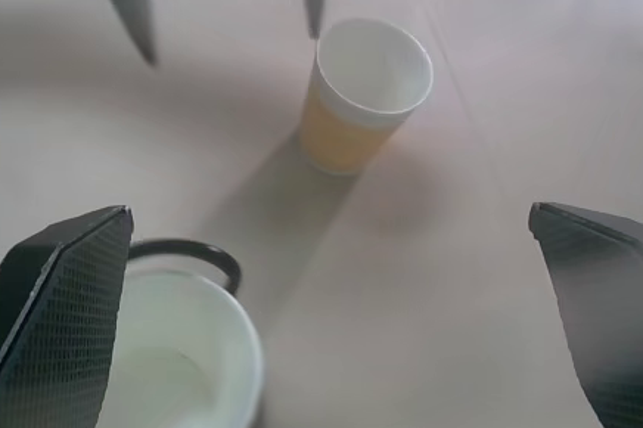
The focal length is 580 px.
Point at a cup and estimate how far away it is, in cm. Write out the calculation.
Position in the image: (370, 77)
Opposite edges: (303, 145), (406, 32)
Size in pixels = √((406 − 303)² + (145 − 32)²) = 153 px
Actual size ≈ 9.6 cm
Depth = focal length × actual size ÷ size in pixels = 580 × 9.6 ÷ 153 = 36.4 cm
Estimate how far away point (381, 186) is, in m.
0.396
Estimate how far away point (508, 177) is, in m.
0.423
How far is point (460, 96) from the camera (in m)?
0.453
